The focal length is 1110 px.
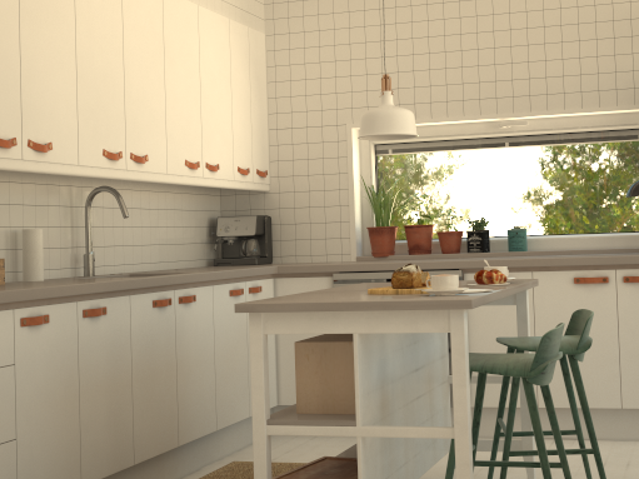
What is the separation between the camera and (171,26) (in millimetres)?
5546

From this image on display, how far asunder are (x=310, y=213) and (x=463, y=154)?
0.98 metres

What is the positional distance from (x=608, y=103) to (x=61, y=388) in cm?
344

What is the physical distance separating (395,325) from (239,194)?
3.39 m

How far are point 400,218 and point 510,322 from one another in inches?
47.5

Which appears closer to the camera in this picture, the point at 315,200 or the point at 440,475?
the point at 440,475

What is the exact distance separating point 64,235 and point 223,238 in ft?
5.02

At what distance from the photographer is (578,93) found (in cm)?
611

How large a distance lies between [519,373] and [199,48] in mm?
3003

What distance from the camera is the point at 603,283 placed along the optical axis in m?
5.54

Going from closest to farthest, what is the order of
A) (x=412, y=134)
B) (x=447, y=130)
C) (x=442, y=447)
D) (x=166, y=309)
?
1. (x=412, y=134)
2. (x=442, y=447)
3. (x=166, y=309)
4. (x=447, y=130)

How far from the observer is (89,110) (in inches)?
189

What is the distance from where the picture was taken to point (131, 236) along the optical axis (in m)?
5.79

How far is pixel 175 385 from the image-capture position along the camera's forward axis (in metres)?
4.99

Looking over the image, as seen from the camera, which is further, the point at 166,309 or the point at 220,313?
the point at 220,313

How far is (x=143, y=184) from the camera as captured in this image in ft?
19.4

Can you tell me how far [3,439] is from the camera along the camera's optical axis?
3798 mm

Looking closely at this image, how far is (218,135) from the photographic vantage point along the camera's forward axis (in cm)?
603

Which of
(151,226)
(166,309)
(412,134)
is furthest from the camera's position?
(151,226)

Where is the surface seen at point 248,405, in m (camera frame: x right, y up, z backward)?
(-0.36, -0.85, -5.75)

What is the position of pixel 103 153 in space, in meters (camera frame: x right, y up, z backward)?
(-0.94, 0.38, -4.89)

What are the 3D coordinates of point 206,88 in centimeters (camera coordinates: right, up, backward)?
(-60, 81, -592)

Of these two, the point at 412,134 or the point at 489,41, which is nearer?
the point at 412,134
